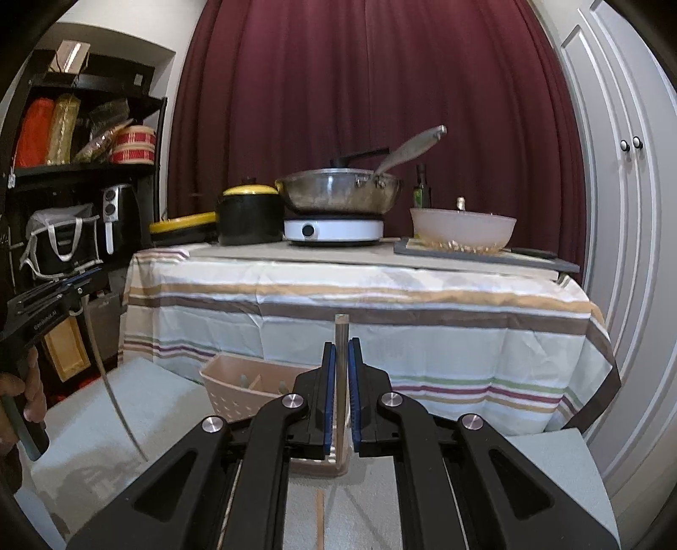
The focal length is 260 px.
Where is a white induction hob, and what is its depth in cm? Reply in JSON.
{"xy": [304, 229], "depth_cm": 54.5}
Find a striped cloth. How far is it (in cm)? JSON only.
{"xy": [518, 352], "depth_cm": 35.2}
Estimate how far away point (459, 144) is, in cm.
75.4
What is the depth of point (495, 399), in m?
0.383
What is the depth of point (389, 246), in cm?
60.2
